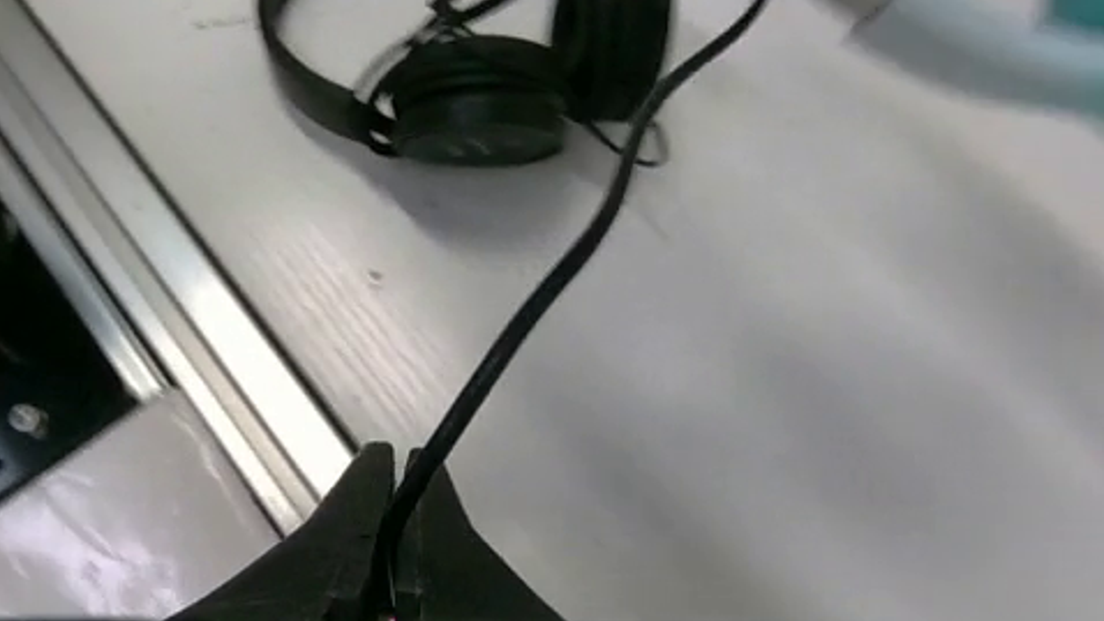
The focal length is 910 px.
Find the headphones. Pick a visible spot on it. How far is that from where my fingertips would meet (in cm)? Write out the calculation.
Where the fingertips would meet: pixel (400, 468), depth ~ 14.9 cm
Headphones: pixel (470, 98), depth ~ 31.6 cm
Forward = object depth - fingertip depth = 31.6 - 14.9 = 16.7 cm
Right of the fingertips ~ 1.8 cm
Down from the fingertips ~ -10.7 cm
Straight-line distance = sqrt(forward**2 + right**2 + down**2) = sqrt(16.7**2 + 1.8**2 + (-10.7)**2) = 19.9 cm
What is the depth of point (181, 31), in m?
0.399
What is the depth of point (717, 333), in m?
0.350
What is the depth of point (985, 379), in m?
0.342
